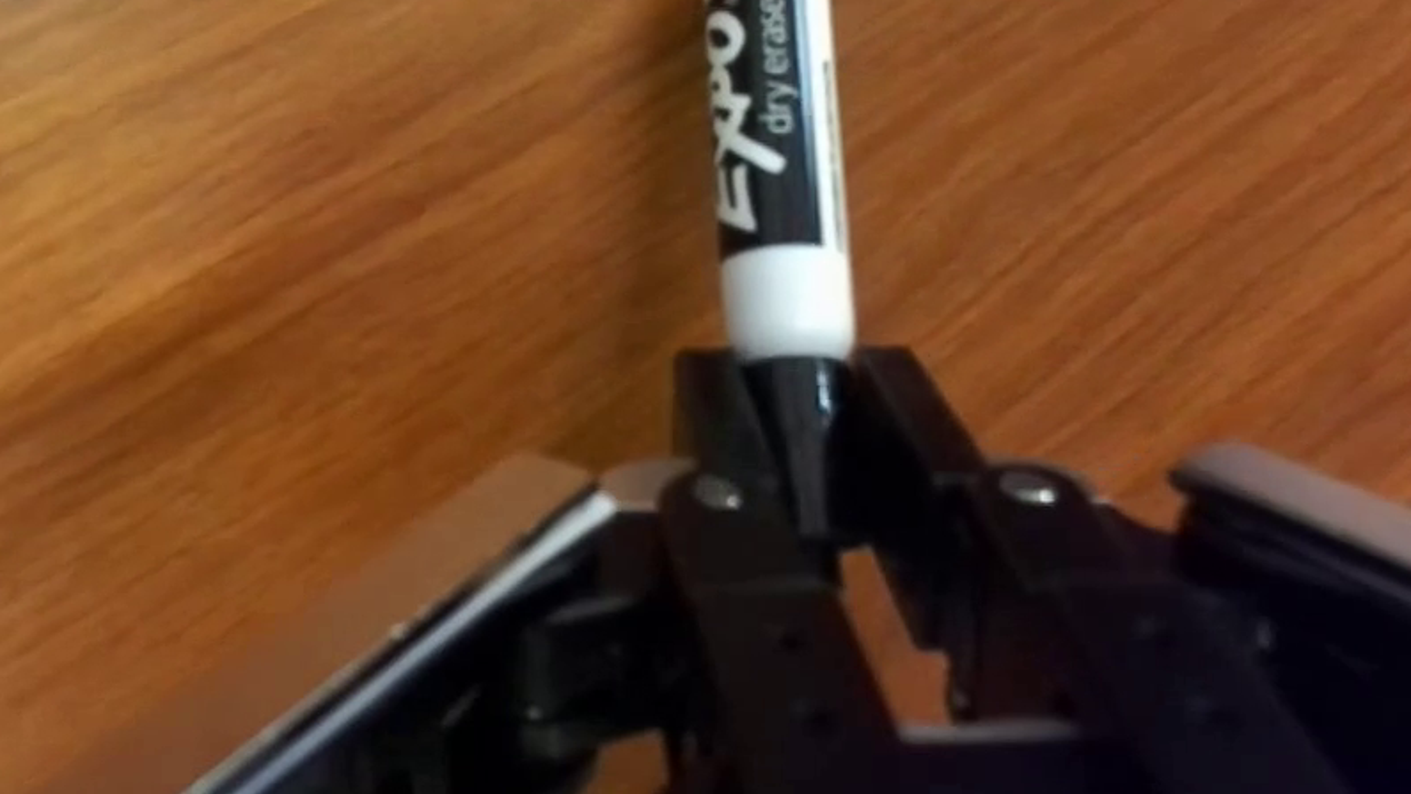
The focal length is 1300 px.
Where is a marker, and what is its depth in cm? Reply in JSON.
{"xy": [780, 199], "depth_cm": 16.6}
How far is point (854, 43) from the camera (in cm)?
21.2
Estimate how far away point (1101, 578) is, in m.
0.106
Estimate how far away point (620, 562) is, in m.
0.117
